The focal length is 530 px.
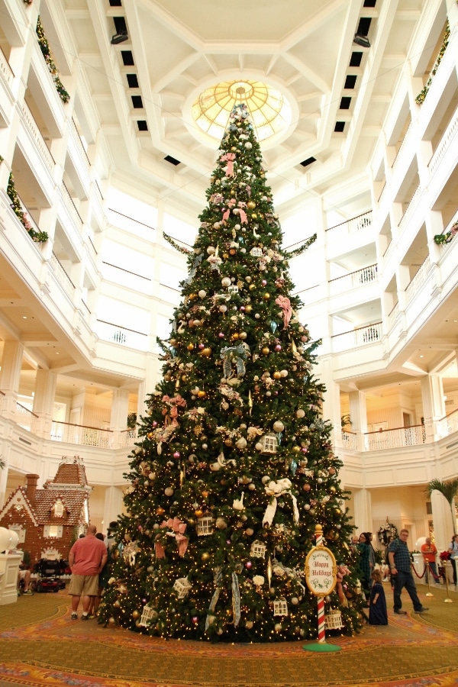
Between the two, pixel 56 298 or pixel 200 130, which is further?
pixel 200 130

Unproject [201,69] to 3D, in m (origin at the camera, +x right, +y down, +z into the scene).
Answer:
(-0.96, -9.39, 18.03)

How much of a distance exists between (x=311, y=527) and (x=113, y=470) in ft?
52.0

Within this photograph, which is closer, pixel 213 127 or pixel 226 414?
pixel 226 414

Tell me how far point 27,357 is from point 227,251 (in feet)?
43.5

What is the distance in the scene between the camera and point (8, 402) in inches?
618

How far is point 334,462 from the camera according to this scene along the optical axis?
693 centimetres

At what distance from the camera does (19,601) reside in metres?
9.38

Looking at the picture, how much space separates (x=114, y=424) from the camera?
21750 millimetres

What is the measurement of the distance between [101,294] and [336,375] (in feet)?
32.3

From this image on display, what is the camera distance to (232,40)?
1662cm

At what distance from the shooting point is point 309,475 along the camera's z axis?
21.5 ft

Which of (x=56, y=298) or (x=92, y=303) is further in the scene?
(x=92, y=303)

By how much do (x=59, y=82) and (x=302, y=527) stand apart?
14.0 meters

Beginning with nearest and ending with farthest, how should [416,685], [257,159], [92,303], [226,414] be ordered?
[416,685] < [226,414] < [257,159] < [92,303]

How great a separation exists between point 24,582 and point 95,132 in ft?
49.7

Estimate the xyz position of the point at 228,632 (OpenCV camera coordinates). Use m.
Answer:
(0.00, 3.17, 5.77)

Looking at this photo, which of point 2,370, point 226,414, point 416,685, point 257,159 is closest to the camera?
point 416,685

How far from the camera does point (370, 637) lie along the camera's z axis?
239 inches

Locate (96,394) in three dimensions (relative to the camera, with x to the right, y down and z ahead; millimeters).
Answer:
(-6449, 2472, 25578)

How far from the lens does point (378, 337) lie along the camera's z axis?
785 inches

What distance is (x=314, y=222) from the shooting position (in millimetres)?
23375

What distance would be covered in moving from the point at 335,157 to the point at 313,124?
2.05 meters
